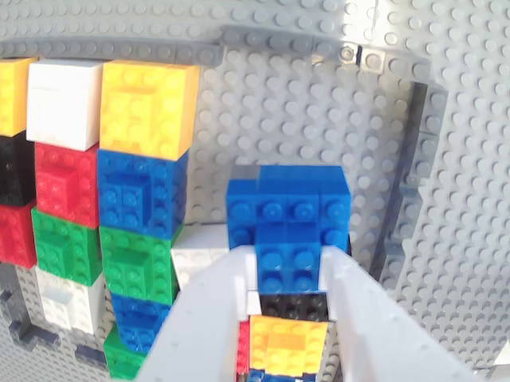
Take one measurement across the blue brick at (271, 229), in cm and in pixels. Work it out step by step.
Physical size ≈ 3.2 cm
Edges: (229, 229), (348, 229)
Size in pixels = 348 − 229 = 119 px
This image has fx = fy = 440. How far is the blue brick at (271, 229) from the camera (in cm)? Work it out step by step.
Depth = focal length × physical size ÷ size in pixels = 440 × 3.2 ÷ 119 = 11.8 cm
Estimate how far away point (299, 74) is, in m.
0.16
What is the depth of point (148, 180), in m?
0.15
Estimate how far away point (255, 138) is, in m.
0.17
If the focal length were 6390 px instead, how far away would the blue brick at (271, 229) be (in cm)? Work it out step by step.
Depth = focal length × physical size ÷ size in pixels = 6390 × 3.2 ÷ 119 = 171.8 cm
